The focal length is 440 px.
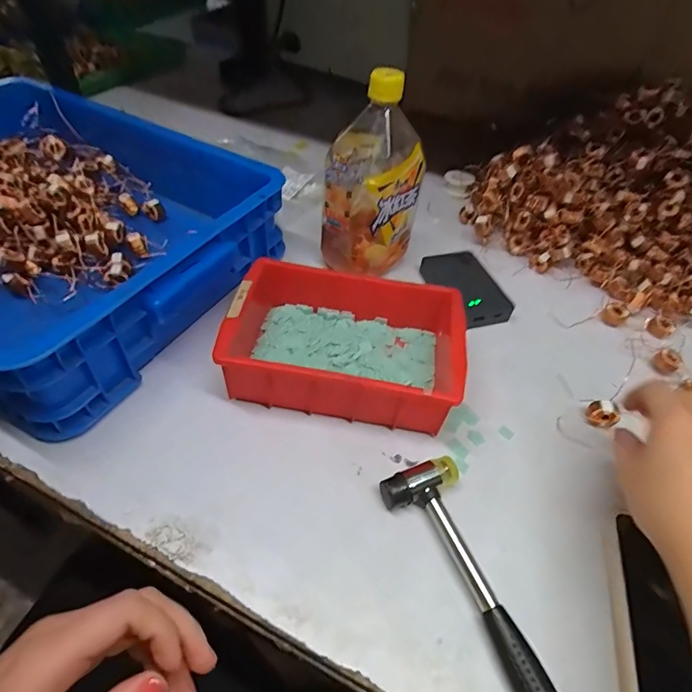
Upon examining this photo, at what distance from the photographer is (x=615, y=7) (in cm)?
62.0

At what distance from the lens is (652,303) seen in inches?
19.91

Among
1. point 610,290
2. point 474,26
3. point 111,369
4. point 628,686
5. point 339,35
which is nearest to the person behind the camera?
point 628,686

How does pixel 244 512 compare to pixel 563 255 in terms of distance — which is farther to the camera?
pixel 563 255

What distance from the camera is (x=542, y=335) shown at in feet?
1.56

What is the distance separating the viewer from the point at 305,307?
1.495ft

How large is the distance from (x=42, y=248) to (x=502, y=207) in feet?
1.74

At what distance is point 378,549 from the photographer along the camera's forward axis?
0.32 m

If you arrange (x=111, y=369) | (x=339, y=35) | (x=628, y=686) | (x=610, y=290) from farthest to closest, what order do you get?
(x=339, y=35) → (x=610, y=290) → (x=111, y=369) → (x=628, y=686)

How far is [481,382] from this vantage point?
0.42 m

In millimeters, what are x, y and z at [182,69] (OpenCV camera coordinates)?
(-337, -570, 911)

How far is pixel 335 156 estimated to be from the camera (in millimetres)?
421

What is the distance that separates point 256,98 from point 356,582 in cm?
80.6

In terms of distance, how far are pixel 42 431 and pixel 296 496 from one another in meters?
0.20

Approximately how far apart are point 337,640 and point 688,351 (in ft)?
1.45

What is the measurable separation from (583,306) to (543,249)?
85 mm

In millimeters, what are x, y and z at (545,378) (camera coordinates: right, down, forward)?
(196, 32, 434)

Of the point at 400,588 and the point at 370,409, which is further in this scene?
the point at 370,409

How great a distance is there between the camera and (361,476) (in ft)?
1.17

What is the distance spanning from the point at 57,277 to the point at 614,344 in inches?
22.84

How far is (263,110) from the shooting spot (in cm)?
80.5

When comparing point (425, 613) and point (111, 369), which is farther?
point (111, 369)

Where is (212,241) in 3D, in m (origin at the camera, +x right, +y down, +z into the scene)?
(-0.119, -0.093, 0.394)
